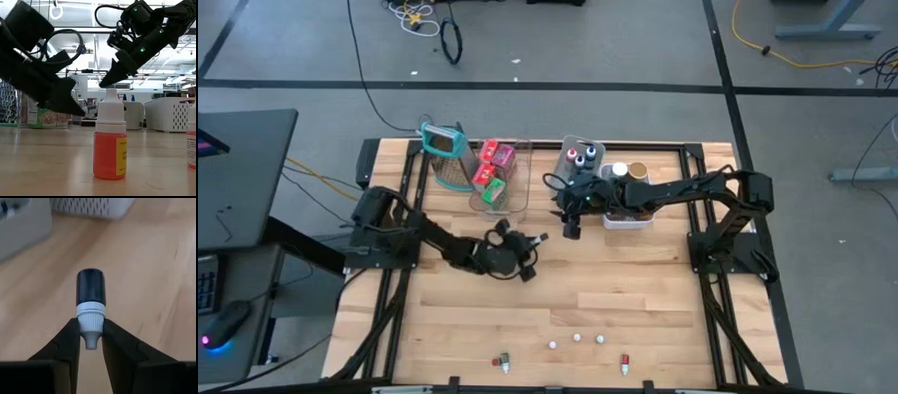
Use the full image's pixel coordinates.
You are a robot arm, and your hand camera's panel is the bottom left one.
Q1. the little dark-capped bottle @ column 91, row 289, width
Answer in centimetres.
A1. approximately 1.7 centimeters

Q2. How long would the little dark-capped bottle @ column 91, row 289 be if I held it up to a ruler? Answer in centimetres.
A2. approximately 5.2 centimeters

